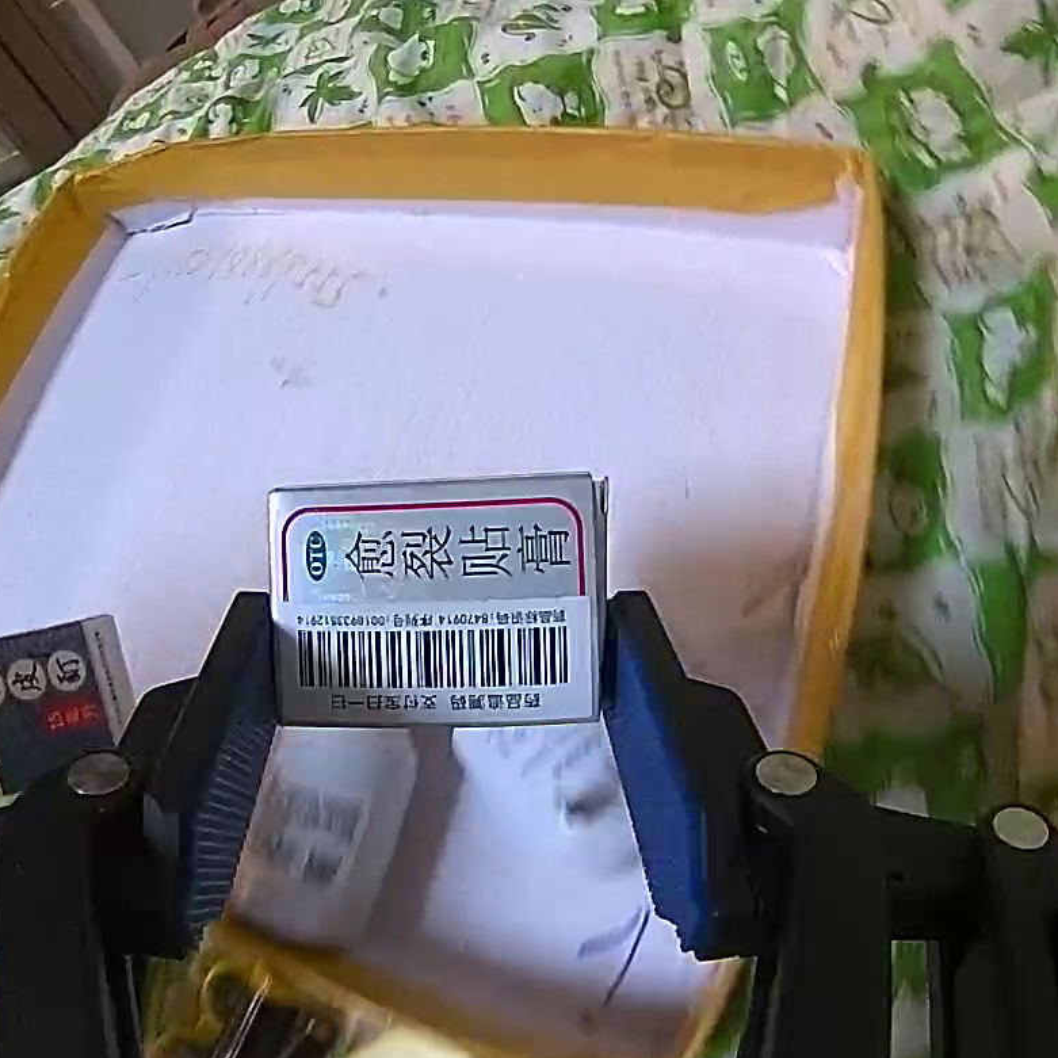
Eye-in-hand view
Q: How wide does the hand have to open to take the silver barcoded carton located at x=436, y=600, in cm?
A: It's about 5 centimetres across.
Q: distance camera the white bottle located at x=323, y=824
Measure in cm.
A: Its depth is about 17 centimetres.
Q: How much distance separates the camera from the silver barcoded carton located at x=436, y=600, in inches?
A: I'd estimate 4 inches.
